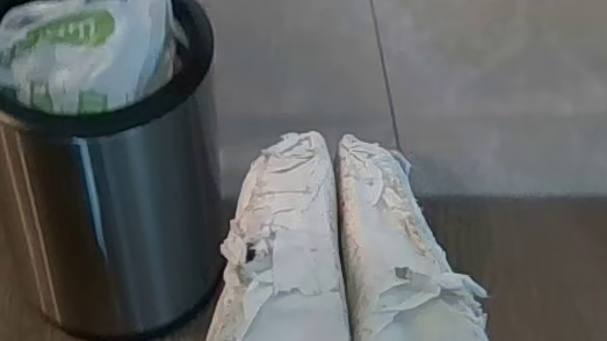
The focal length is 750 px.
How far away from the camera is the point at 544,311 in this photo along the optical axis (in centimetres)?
85.8

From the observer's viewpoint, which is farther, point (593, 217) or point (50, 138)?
point (593, 217)

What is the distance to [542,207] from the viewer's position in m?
0.954

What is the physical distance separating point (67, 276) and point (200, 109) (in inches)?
8.72

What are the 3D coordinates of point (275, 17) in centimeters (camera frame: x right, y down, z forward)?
(-4.6, -22.9, 114.8)

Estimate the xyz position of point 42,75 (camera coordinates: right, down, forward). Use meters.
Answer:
(-0.199, -0.071, 0.561)

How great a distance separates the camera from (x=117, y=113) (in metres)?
0.562

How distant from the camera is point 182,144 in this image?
62.4 cm

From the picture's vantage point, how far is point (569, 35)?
1176 millimetres

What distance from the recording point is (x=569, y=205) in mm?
958

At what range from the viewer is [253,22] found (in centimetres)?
113.7

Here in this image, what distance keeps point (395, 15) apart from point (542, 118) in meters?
0.278

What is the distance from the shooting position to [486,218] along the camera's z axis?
3.068 ft

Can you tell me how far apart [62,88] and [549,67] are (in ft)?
2.581

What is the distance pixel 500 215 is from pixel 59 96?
1.909 ft

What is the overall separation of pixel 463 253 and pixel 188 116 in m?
0.430

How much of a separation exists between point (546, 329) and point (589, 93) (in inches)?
15.95

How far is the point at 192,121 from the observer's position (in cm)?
61.6

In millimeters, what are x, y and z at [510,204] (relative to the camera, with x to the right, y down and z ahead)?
(256, 45, 952)
